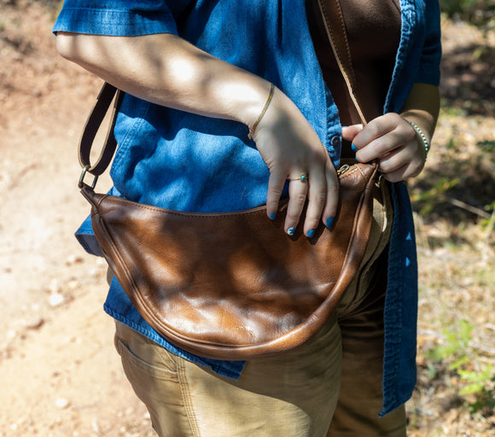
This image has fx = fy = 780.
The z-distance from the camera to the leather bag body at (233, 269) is 82.1 centimetres.
